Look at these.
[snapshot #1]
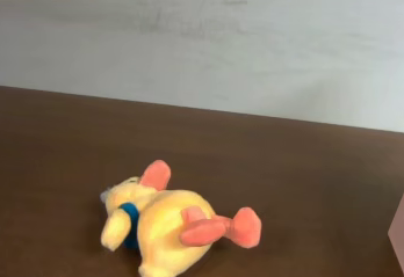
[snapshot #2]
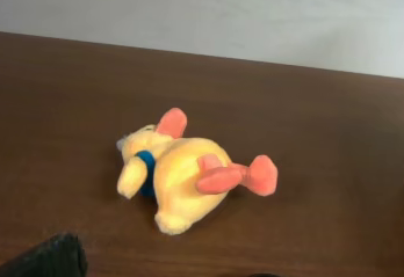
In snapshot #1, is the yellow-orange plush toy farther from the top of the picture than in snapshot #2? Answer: Yes.
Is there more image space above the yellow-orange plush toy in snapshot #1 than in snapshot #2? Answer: Yes.
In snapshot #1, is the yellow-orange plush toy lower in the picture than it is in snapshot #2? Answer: Yes.
